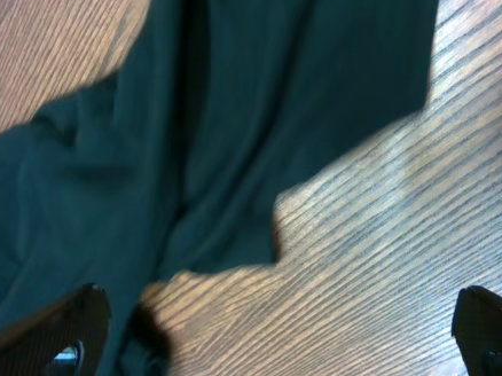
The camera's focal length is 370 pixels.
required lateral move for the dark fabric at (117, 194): left
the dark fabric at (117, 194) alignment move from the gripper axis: left 4.5 inches; down 2.0 inches
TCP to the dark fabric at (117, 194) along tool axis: 6.0 inches
